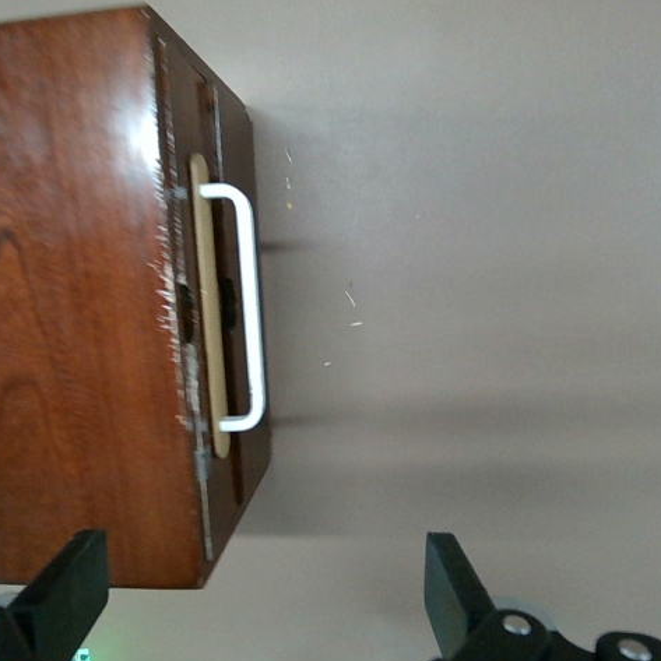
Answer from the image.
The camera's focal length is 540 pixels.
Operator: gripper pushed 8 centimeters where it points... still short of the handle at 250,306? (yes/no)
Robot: Yes.
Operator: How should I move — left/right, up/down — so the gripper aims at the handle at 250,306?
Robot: Left by 2.4 centimeters; up by 6.7 centimeters.
